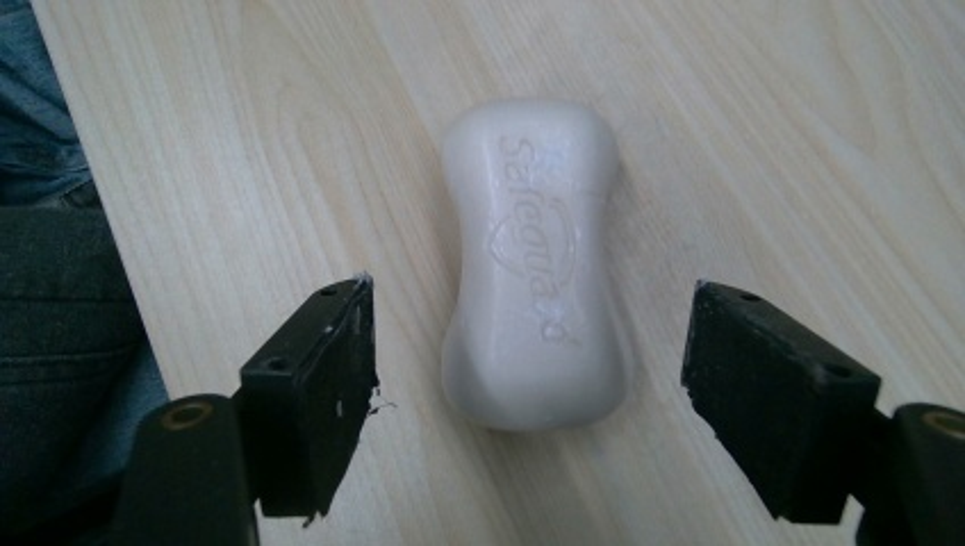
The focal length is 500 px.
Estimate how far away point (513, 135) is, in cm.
13.2
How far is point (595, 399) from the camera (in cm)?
12.6
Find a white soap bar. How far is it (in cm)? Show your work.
Location: (533, 369)
Endpoints: (533, 101), (533, 428)
Size in pixels = 428 - 101 = 327 px
Actual size: about 8.7 cm
Depth = focal length * actual size / size in pixels = 500 * 8.7 / 327 = 13.3 cm
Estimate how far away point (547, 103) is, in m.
0.136
